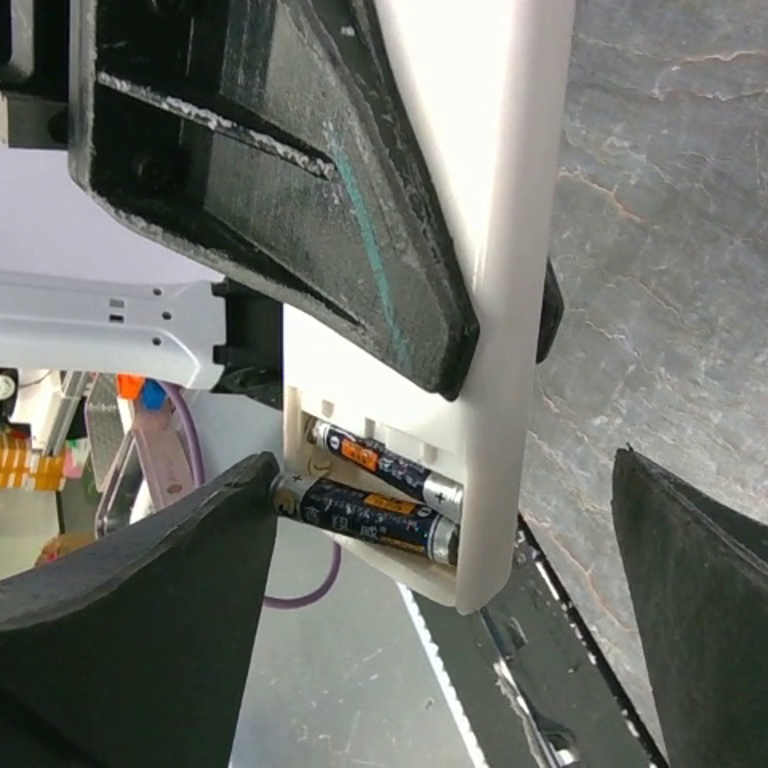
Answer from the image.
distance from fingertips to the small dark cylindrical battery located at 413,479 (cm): 2.5
